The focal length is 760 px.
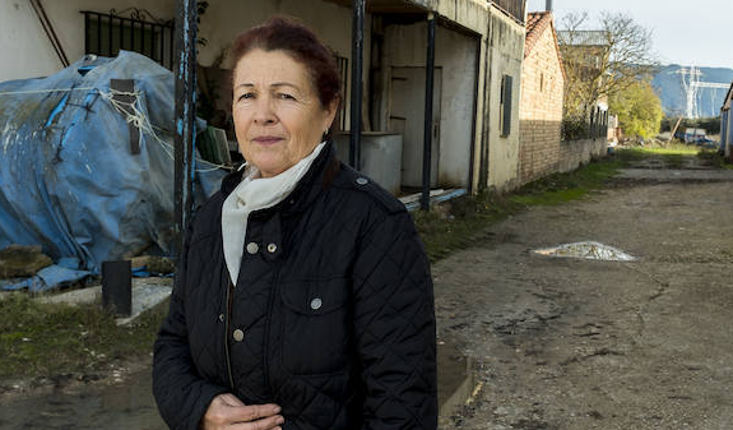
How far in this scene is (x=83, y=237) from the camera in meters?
6.26

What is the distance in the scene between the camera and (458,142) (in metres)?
13.9

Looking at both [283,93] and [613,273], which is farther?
[613,273]

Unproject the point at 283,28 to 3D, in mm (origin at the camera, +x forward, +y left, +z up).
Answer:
(1710, 185, 416)

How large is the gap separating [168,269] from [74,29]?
312cm

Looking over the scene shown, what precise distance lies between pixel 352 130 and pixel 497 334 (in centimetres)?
396

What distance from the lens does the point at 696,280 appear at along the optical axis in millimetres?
7496

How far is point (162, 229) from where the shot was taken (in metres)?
6.60

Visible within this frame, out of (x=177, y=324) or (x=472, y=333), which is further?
(x=472, y=333)

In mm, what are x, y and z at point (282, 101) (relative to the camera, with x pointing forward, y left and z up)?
(1698, 187, 252)

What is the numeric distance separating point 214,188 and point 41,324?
2.00m

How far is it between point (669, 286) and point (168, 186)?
15.5 ft

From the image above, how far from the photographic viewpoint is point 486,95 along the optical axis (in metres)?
13.8

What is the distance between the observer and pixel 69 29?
25.7 feet

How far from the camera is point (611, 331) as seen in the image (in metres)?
5.60

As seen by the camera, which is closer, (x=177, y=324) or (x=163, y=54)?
(x=177, y=324)

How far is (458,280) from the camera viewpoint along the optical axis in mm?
7411

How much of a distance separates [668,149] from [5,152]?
146ft

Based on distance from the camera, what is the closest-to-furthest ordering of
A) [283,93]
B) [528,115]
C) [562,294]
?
[283,93] → [562,294] → [528,115]

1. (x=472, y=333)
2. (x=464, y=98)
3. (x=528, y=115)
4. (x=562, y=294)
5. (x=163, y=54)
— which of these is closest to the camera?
(x=472, y=333)

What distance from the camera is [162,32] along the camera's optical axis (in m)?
8.99

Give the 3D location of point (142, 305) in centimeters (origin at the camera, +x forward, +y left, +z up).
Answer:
(552, 162, -65)

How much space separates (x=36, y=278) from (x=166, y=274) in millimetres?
985
